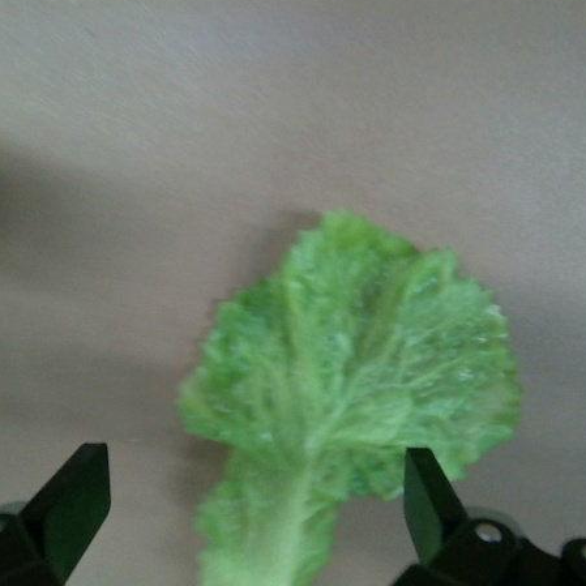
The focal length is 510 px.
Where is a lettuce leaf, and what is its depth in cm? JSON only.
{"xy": [350, 390], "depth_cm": 18.3}
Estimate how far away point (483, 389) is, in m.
0.19
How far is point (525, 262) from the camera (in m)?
0.20
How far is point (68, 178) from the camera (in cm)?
19.0
